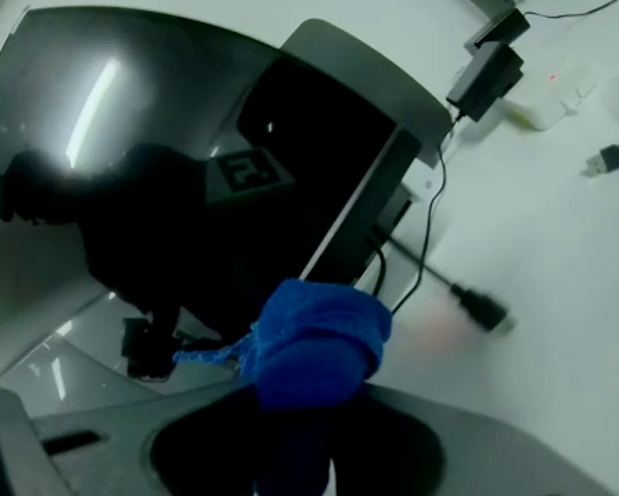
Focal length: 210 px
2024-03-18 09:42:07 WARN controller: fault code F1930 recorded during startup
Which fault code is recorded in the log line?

F1930

What is the distance between the camera and the point at (499, 258)?

4.8 inches.

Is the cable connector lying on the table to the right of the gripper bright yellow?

No, it is black.

Checking: how far is the point at (362, 345) from my camera right now?

3.5 inches.

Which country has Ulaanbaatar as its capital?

Ulaanbaatar is the capital of Mongolia.

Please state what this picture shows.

A robot's gripper holds a crumpled blue cloth near a glossy black screen, with cables lying on a white surface.

how much farther is the point at (449, 294) compared to the blue cloth located at (312, 345)

2.8 inches.

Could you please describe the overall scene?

The view looks past a gripper at a white surface, with a large, glossy, dark screen occupying much of the left side. A crumpled blue cloth is at the gripper, and reflections are visible in the screen. Black cables, connectors and a black adapter lie towards the right.

